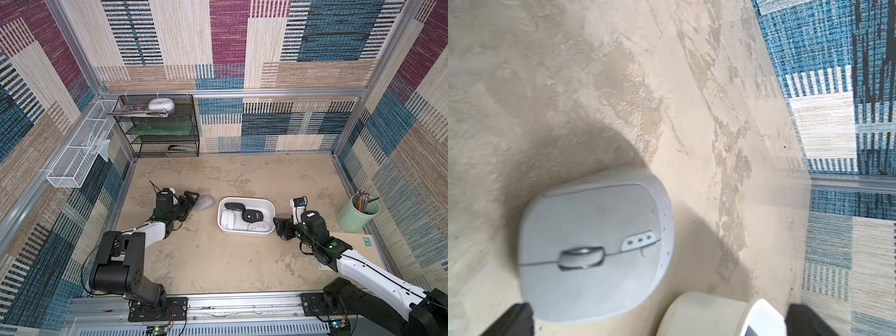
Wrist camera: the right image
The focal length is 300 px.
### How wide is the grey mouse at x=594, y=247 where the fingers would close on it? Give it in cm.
7.3

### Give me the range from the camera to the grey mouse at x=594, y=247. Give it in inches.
4.9

